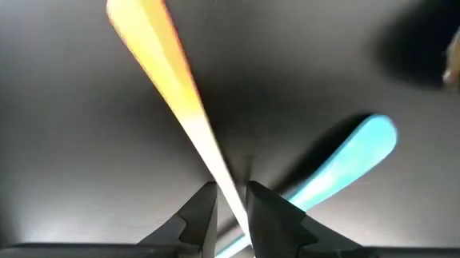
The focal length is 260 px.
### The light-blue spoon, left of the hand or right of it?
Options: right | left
right

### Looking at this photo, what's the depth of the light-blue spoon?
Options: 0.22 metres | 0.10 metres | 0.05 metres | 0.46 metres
0.10 metres

